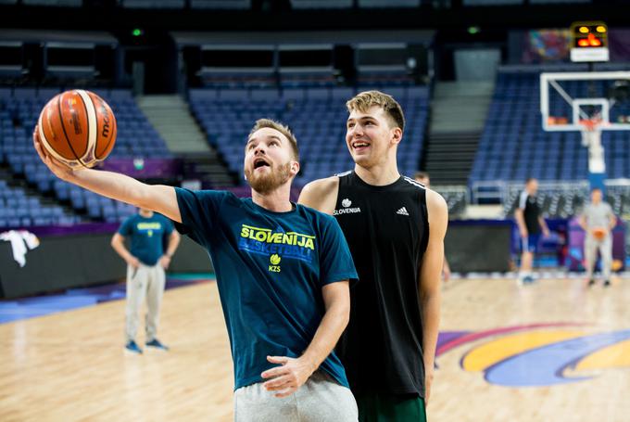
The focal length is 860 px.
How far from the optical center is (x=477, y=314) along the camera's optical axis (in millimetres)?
11961

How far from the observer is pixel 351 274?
301 centimetres

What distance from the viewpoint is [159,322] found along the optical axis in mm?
11805

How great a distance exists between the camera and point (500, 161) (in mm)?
25422

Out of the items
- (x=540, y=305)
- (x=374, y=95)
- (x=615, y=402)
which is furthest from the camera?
(x=540, y=305)

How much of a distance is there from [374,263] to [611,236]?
15.6 metres

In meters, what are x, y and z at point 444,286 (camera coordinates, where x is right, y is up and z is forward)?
(2.45, -1.42, 16.22)

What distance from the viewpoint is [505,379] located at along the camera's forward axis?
765cm

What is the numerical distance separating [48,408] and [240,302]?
4503 millimetres

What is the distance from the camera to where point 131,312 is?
9.19 m

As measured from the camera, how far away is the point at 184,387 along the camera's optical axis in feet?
24.6

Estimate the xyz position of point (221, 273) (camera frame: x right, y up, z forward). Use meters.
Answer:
(-0.32, -0.22, 2.99)

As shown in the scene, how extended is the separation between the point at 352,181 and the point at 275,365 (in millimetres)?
1082

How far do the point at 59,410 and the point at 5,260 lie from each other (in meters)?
7.74

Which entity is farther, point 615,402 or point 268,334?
point 615,402

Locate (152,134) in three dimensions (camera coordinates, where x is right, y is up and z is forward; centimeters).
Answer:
(-529, 247, 2786)

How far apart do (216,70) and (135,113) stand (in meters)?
5.87

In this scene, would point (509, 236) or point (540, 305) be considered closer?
point (540, 305)

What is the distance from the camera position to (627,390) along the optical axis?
7.18 metres

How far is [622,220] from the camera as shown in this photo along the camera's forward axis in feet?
61.1

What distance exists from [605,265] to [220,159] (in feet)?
48.8

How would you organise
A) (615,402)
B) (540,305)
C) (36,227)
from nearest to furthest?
1. (615,402)
2. (540,305)
3. (36,227)

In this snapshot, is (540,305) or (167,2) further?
(167,2)
